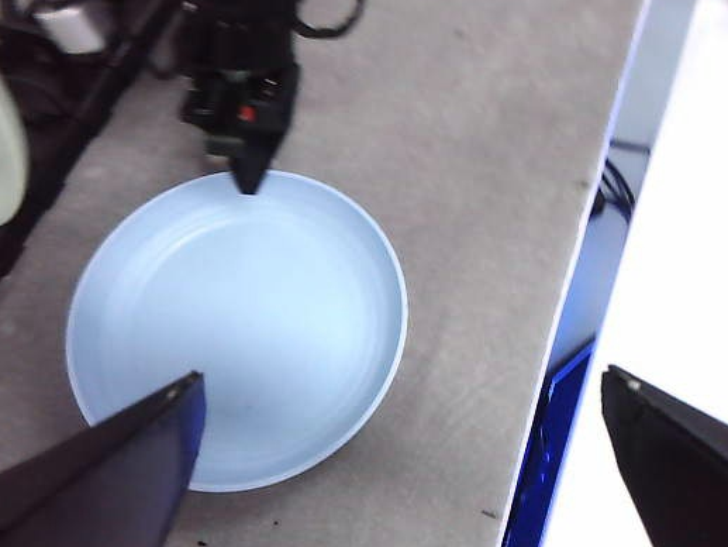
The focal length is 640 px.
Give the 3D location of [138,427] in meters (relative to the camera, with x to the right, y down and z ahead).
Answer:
(-0.036, 0.025, 0.107)

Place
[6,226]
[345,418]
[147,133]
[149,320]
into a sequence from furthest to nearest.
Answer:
[147,133] → [6,226] → [149,320] → [345,418]

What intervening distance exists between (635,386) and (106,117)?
467 mm

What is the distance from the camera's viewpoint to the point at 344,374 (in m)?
0.382

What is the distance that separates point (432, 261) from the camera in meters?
0.411

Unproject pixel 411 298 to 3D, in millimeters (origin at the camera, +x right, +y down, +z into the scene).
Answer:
(30, 16, 403)

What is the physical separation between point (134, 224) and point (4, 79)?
0.622 ft

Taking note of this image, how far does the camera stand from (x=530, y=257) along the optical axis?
0.403m

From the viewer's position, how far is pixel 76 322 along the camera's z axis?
39.3 cm

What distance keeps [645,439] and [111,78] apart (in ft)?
1.572

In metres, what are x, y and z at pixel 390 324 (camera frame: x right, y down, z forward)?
(0.016, 0.030, 0.375)

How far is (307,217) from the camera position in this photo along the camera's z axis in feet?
1.387

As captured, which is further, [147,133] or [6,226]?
[147,133]

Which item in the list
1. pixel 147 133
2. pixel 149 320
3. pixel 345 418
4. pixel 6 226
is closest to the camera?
pixel 345 418

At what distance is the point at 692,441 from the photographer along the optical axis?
0.096 meters

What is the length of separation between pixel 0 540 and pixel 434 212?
0.366m

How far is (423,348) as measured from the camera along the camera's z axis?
0.389 metres

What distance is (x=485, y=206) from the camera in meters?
0.422

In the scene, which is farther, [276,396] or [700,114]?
[700,114]

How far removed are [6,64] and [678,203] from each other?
0.502m

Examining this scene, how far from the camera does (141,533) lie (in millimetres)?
108

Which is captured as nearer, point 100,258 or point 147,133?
point 100,258

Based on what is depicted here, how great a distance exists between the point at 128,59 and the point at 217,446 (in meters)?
0.305
